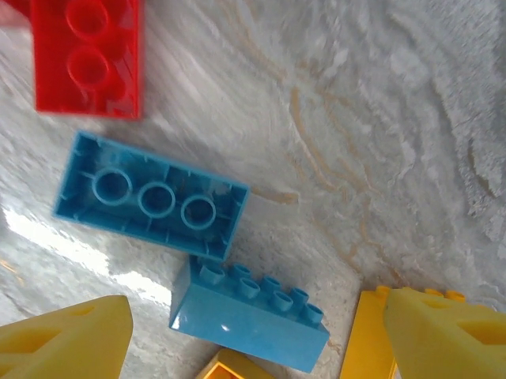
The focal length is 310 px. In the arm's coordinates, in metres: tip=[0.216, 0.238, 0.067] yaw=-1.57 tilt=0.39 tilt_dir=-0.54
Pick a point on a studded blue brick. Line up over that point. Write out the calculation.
Studded blue brick: at (238, 324)
Going straight down, the gripper lands at: (233, 254)
Error right in the picture ≈ -0.003 m
Error up in the picture ≈ -0.018 m
Picture right, in the arm's axes = (cos(yaw), sin(yaw)) = (cos(-1.57), sin(-1.57)) = (0.001, -1.000)
Picture up, in the arm's axes = (-sin(yaw), cos(yaw)) = (1.000, 0.001)
Move = error right × picture right + error up × picture up = -0.003 × (0.001, -1.000) + (-0.018) × (1.000, 0.001) = (-0.018, 0.003) m
New position = tip + move = (0.216, 0.238) + (-0.018, 0.003) = (0.198, 0.241) m
Length of the move = √((-0.018)² + 0.003²) = 0.018 m
Lined up to begin with (within 0.02 m)? 0.018 < 0.02, so yes
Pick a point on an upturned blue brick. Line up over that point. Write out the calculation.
Upturned blue brick: at (151, 198)
Going straight down, the gripper lands at: (233, 254)
Error right in the picture ≈ -0.033 m
Error up in the picture ≈ 0.030 m
Picture right, in the arm's axes = (cos(yaw), sin(yaw)) = (cos(-1.57), sin(-1.57)) = (0.001, -1.000)
Picture up, in the arm's axes = (-sin(yaw), cos(yaw)) = (1.000, 0.001)
Move = error right × picture right + error up × picture up = -0.033 × (0.001, -1.000) + 0.030 × (1.000, 0.001) = (0.030, 0.033) m
New position = tip + move = (0.216, 0.238) + (0.030, 0.033) = (0.246, 0.271) m
Length of the move = √(0.030² + 0.033²) = 0.045 m
Lined up to begin with (within 0.02 m)? 0.045 ≥ 0.02, so no
